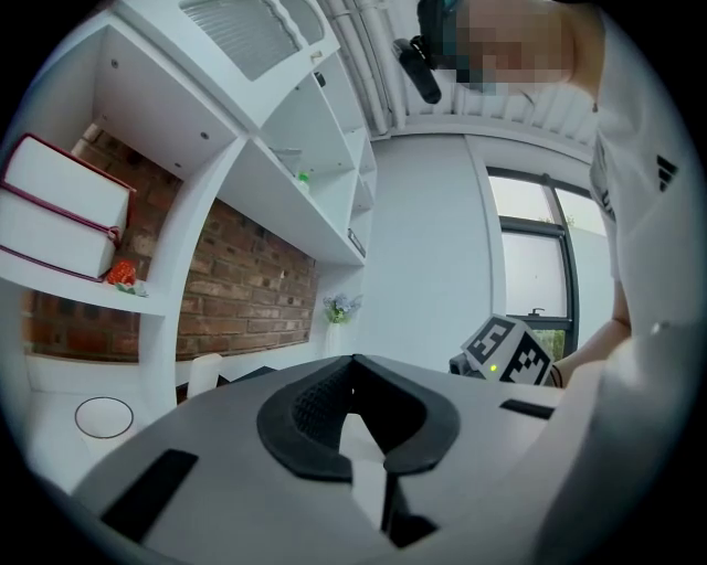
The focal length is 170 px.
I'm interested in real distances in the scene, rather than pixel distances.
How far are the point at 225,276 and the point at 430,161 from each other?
1645 millimetres

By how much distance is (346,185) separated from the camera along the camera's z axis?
0.59 m

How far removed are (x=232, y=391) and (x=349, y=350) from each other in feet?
2.45

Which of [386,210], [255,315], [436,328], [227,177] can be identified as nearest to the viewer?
[227,177]

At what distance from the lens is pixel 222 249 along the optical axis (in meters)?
0.44

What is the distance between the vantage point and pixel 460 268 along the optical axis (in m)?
0.95

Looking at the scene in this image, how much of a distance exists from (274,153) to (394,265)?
3.132ft

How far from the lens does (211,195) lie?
6.11 inches

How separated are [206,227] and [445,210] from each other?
1.34m

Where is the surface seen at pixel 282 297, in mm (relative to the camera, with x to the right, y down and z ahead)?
(-307, 89, 716)

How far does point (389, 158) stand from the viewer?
131.7cm

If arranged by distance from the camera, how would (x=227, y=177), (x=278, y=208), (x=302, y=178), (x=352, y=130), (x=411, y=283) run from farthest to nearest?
(x=411, y=283), (x=352, y=130), (x=302, y=178), (x=278, y=208), (x=227, y=177)

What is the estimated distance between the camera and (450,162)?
3.702ft

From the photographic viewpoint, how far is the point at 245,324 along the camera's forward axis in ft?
1.77

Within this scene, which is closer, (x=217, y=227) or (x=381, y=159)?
(x=217, y=227)

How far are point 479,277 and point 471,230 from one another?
0.34 meters

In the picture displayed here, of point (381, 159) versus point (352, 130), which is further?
point (381, 159)

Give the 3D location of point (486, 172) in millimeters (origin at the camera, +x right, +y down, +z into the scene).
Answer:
(1116, -864, 1002)

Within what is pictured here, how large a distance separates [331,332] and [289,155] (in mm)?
660

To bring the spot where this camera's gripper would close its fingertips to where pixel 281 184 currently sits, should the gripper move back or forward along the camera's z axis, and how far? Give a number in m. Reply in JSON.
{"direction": "forward", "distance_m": 0.189}

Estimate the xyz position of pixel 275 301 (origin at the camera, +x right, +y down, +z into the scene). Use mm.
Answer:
(-322, 104, 678)

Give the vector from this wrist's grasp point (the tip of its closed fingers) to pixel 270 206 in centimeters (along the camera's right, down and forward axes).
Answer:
(-21.4, -23.5, 27.4)

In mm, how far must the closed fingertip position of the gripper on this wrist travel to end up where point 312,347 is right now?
784

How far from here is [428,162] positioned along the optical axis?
3.899 ft

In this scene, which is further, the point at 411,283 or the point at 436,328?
the point at 411,283

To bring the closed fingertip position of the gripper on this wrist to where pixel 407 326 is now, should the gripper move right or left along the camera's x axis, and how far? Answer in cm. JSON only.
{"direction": "right", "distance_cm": 33.9}

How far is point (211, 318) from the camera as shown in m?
0.41
